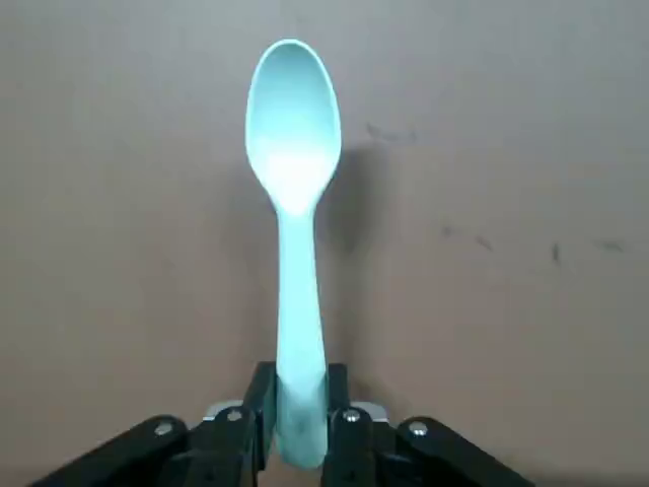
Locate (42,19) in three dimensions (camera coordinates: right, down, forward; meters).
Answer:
(-0.128, -0.102, 0.177)

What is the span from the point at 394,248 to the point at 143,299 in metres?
0.118

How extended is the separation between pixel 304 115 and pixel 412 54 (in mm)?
57

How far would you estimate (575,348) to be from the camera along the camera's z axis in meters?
0.153

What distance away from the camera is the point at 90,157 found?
0.180 m

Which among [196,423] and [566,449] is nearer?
[566,449]

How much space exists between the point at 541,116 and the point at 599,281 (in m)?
0.067

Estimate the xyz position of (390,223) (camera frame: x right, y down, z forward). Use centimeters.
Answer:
(2.6, -0.9, 16.0)

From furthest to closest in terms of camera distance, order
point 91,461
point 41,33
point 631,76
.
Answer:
point 41,33 → point 631,76 → point 91,461

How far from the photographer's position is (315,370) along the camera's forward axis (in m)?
0.129

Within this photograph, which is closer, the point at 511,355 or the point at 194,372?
the point at 511,355

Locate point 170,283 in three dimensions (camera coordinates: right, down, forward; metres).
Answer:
(-0.071, 0.018, 0.179)

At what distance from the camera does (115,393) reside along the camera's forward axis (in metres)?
0.189

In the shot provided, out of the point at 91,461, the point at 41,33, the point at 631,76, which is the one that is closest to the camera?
the point at 91,461

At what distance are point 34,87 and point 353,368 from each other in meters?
0.194

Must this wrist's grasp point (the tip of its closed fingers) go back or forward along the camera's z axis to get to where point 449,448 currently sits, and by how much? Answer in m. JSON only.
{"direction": "back", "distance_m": 0.062}

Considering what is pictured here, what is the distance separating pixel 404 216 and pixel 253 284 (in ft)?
0.233

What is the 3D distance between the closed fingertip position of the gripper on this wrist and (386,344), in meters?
0.038

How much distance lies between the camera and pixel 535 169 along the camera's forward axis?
0.150 m

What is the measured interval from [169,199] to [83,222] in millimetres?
46

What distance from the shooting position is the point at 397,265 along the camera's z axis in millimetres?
161

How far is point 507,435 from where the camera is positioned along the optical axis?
16.0 centimetres

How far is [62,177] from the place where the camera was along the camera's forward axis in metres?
0.183

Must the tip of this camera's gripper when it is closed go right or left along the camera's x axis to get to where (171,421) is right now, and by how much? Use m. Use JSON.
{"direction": "left", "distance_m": 0.034}

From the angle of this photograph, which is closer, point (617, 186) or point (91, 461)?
point (91, 461)

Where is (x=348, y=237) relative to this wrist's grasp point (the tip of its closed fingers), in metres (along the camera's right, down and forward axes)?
(0.018, -0.058, 0.008)

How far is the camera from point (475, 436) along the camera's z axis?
0.163 metres
